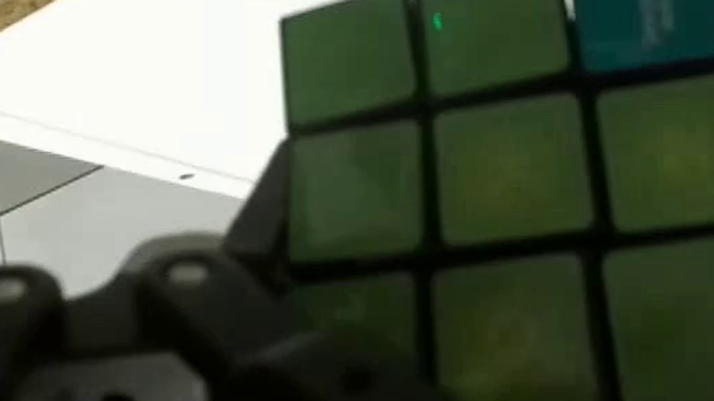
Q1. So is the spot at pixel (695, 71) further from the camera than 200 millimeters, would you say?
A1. no

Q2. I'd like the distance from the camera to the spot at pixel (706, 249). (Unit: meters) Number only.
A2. 0.125

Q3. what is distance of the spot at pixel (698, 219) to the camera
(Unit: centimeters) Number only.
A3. 12.7

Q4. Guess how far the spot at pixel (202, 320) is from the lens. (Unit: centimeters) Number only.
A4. 11.0

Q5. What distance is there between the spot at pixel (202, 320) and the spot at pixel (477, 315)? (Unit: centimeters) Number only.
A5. 3.8

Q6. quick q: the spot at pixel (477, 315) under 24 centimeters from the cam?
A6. yes

